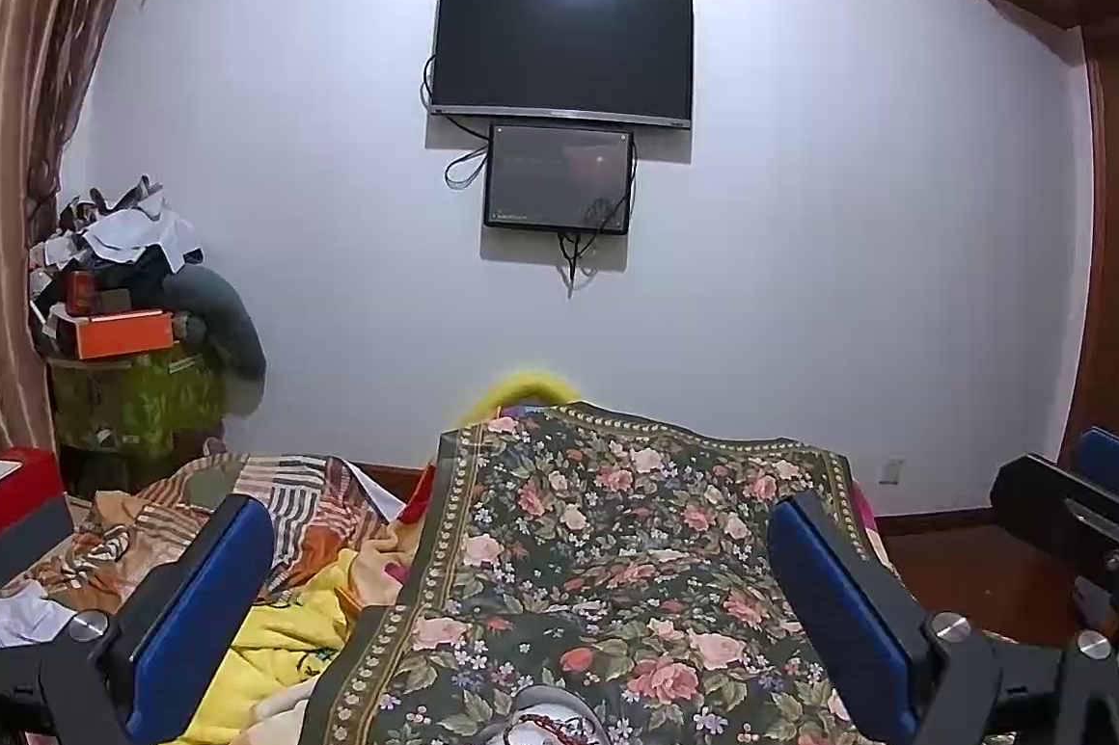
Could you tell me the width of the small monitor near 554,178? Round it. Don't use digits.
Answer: thirty-nine centimetres
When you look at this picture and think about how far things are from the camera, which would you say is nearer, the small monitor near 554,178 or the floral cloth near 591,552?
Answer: the floral cloth
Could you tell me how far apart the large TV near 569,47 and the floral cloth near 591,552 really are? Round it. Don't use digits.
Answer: one hundred thirty centimetres
